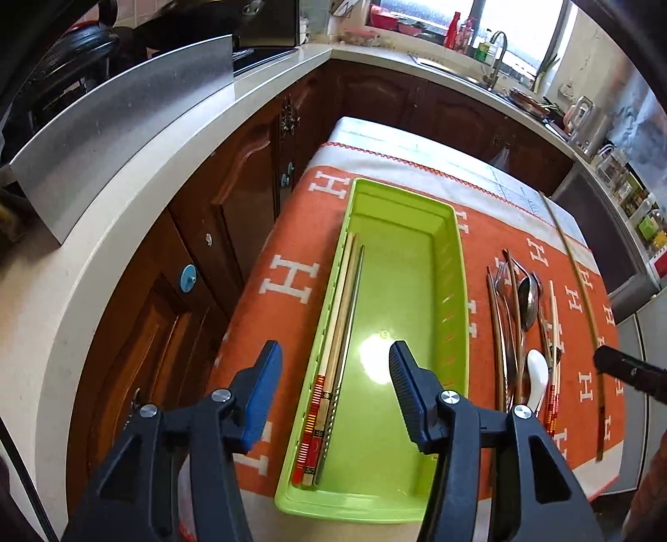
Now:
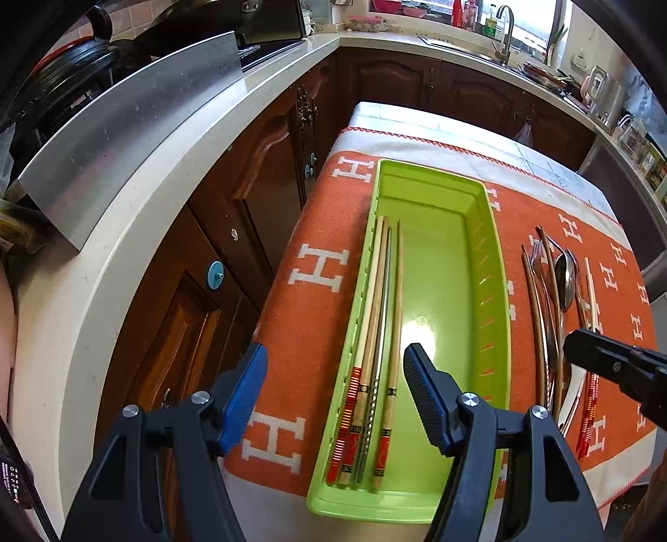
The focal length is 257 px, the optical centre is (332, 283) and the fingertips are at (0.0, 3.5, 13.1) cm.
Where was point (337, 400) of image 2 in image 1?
[303, 406]
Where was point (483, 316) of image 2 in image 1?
[445, 332]
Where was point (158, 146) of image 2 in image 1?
[145, 144]
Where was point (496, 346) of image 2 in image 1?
[456, 361]
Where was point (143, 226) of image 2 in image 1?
[127, 223]
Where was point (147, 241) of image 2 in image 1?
[129, 241]
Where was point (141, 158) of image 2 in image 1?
[129, 155]
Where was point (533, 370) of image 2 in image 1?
[492, 384]
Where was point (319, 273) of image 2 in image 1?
[290, 284]
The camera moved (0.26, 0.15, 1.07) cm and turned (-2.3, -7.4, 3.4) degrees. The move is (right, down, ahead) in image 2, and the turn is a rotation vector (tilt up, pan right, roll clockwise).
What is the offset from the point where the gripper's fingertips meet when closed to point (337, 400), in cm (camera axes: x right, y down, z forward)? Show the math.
In image 1: (303, 406)
Lens distortion: small
With the camera's turn undone = (303, 406) rotated by (2.3, 7.4, -3.4) degrees = (343, 394)
Disparity in x = 343 - 337 = 6 px, too small to triangulate
Estimated depth ~ 13.6 cm
Right of the camera ~ 0.3 cm
Down from the camera ~ 6.7 cm
From the fingertips = (right, down, depth) - fingertips = (0.3, 6.7, 13.6) - (0.0, 3.5, 13.1) = (0.3, 3.2, 0.5) cm
Between the fingers? no
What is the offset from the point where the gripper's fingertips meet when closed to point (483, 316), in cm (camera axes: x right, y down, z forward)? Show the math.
In image 1: (445, 332)
Lens distortion: too large to triangulate
Estimated depth ~ 18.6 cm
Right of the camera ~ 12.6 cm
Down from the camera ~ 2.8 cm
From the fingertips = (right, down, depth) - fingertips = (12.6, 2.8, 18.6) - (0.0, 3.5, 13.1) = (12.6, -0.7, 5.5) cm
Between the fingers? no
